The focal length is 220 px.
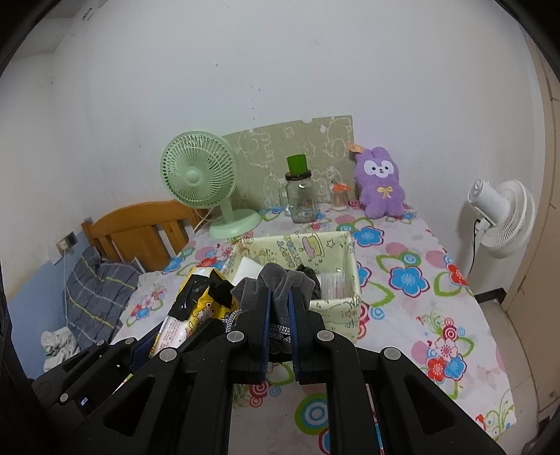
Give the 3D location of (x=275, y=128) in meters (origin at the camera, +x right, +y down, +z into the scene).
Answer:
(-0.008, -0.348, 0.610)

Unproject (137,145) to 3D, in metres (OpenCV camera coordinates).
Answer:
(-0.575, -0.384, 0.677)

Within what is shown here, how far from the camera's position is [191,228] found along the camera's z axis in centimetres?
84.7

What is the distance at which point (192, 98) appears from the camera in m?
0.573

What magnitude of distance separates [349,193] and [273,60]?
0.504m

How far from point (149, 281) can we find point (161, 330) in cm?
70.7

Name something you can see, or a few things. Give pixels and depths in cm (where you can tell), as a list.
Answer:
- tissue pack (196, 308): 11.7 cm
- white fan (503, 216)
- basket (335, 244): 34.9 cm

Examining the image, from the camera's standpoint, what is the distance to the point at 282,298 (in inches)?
4.46

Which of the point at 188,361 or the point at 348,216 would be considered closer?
the point at 188,361

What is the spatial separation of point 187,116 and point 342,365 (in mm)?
796

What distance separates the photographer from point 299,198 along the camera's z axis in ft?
1.855

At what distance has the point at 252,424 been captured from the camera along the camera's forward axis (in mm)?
190

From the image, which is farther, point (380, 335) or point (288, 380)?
point (380, 335)

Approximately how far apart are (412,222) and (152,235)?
1.009 meters

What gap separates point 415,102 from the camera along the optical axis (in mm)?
472

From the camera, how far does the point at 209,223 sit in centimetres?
74.9

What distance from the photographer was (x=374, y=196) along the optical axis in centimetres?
53.3
